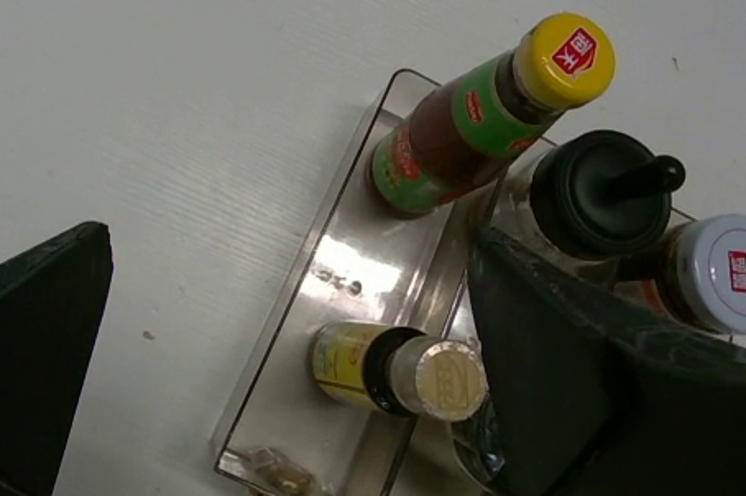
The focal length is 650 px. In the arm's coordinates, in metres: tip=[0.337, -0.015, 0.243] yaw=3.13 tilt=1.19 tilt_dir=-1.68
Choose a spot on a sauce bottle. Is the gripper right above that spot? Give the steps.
Sauce bottle: pixel (470, 117)
Going straight down, the gripper lands at: (208, 310)
Error right in the image ≈ 0.093 m
Error up in the image ≈ 0.070 m
Image right, in the arm's axes = (cos(yaw), sin(yaw)) = (cos(3.13), sin(3.13)) = (-1.000, 0.012)
Image up, in the arm's axes = (-sin(yaw), cos(yaw)) = (-0.012, -1.000)
Move = error right · image right + error up · image up = 0.093 · (-1.000, 0.012) + 0.070 · (-0.012, -1.000) = (-0.094, -0.069) m
Target = tip + move = (0.337, -0.015) + (-0.094, -0.069) = (0.243, -0.084) m
Length of the move = √((-0.094)² + (-0.069)²) = 0.117 m
Lined up (within 0.02 m)? 0.117 ≥ 0.02, so no
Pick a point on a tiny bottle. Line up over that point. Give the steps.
Tiny bottle: pixel (396, 368)
Going straight down, the gripper lands at: (208, 310)
Error right in the image ≈ 0.059 m
Error up in the image ≈ -0.030 m
Image right, in the arm's axes = (cos(yaw), sin(yaw)) = (cos(3.13), sin(3.13)) = (-1.000, 0.012)
Image up, in the arm's axes = (-sin(yaw), cos(yaw)) = (-0.012, -1.000)
Move = error right · image right + error up · image up = 0.059 · (-1.000, 0.012) + (-0.030) · (-0.012, -1.000) = (-0.059, 0.031) m
Target = tip + move = (0.337, -0.015) + (-0.059, 0.031) = (0.278, 0.016) m
Length of the move = √((-0.059)² + 0.031²) = 0.067 m
Lined up to begin with (within 0.02 m)? 0.067 ≥ 0.02, so no
